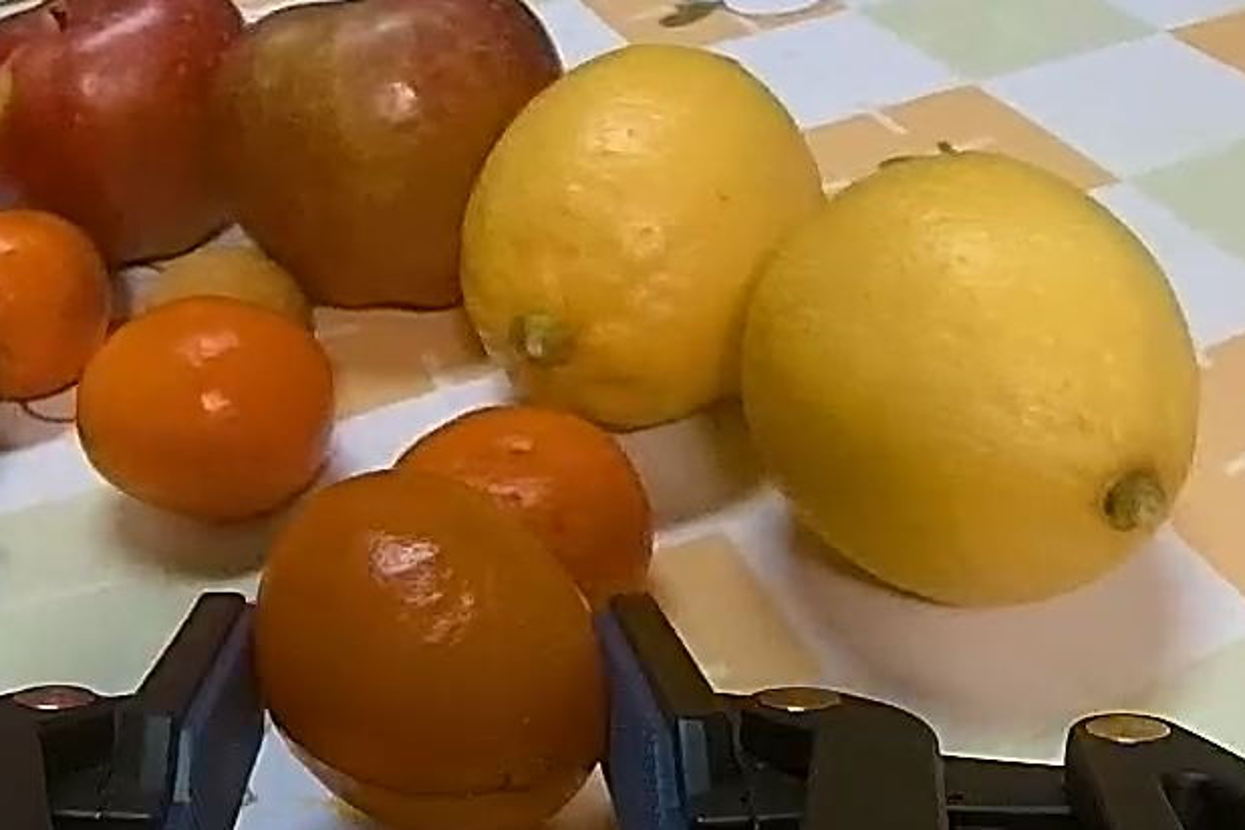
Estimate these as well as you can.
Input: Judging by the image, how wide do you think the mandarin near (432, 653) is (millimeters)? Format: JSON
Output: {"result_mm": 37}
